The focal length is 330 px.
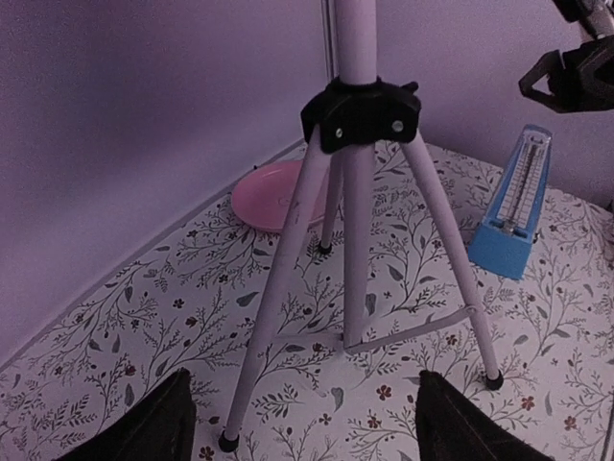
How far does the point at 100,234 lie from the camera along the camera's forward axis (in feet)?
1.52

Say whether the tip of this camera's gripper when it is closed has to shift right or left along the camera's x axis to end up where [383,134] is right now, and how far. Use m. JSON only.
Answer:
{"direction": "right", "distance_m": 0.040}

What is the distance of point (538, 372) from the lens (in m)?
0.29

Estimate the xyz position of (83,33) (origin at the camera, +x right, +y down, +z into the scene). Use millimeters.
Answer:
(-304, -266, 326)

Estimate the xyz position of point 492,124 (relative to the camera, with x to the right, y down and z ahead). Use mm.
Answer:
(412, -222, 610)

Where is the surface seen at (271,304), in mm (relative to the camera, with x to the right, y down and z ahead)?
(-20, 47, 193)

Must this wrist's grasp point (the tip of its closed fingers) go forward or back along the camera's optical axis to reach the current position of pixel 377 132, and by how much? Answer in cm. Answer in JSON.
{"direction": "forward", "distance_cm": 6.4}

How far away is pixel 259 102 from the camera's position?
0.64 m

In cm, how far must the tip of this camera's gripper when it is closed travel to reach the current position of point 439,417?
4.2

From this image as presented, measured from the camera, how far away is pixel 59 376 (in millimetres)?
334

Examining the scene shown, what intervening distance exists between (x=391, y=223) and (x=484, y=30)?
0.45 meters

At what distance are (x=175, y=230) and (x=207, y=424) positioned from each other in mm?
347

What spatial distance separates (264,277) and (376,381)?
0.21 meters

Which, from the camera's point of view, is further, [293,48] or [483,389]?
[293,48]

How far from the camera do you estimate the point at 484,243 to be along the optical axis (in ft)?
1.32

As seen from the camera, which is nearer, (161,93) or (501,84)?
(161,93)

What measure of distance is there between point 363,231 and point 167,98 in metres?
0.43

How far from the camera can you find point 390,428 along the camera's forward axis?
0.28 m

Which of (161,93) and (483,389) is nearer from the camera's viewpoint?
(483,389)

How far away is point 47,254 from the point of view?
1.293 ft

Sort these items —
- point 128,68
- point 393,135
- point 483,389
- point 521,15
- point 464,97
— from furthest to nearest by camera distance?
point 464,97, point 521,15, point 128,68, point 483,389, point 393,135

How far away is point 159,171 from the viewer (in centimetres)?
51.9

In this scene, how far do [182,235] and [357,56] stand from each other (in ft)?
1.53

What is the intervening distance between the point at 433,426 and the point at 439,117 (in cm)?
73.6

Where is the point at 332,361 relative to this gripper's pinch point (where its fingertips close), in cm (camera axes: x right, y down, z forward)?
(3.2, 10.0, 25.2)

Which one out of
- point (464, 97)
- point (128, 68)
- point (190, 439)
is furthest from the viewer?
point (464, 97)

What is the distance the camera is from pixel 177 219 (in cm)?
57.5
